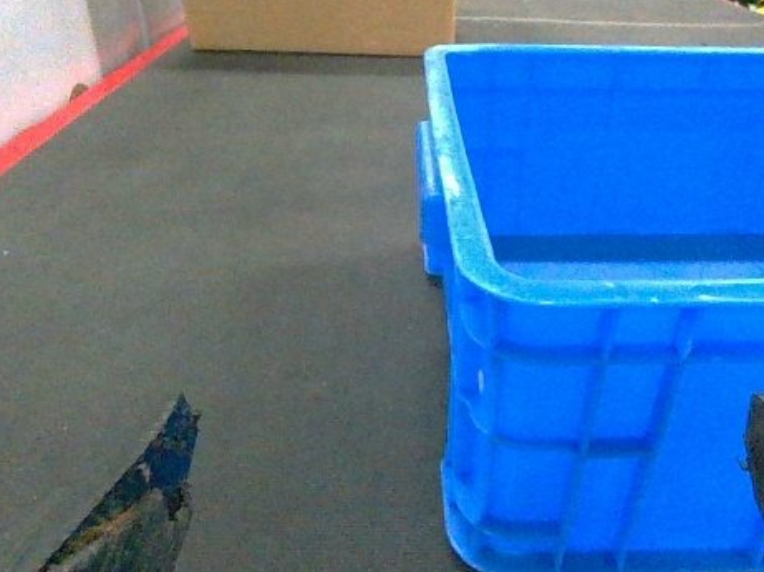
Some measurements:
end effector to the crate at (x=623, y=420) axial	0.116 metres
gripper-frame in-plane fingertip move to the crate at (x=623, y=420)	0.068 metres right, 0.108 metres down
